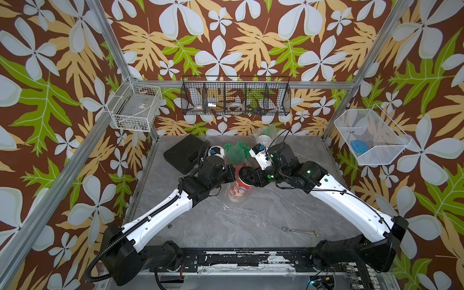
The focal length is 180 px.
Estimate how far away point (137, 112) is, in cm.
83.3
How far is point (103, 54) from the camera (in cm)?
75.6
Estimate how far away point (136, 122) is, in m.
0.786
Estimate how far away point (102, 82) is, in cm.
75.4
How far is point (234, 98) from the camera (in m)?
1.004
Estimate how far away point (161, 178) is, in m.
1.020
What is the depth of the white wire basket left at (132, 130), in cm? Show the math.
Actual size ≈ 14.7 cm
Opposite edges: (116, 128), (149, 132)
Apparent size = sqrt((149 - 116)^2 + (132 - 128)^2) = 33 px
Distance = focal length * actual size / apparent size = 180 * 14.7 / 33 = 80.2 cm
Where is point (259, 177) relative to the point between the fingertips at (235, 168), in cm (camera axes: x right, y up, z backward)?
7.9, -1.6, 16.0
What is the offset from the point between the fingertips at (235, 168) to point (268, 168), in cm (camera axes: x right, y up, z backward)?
11.3, 1.3, 15.6
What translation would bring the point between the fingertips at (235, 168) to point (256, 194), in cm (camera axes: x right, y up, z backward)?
11.7, -15.4, -18.7
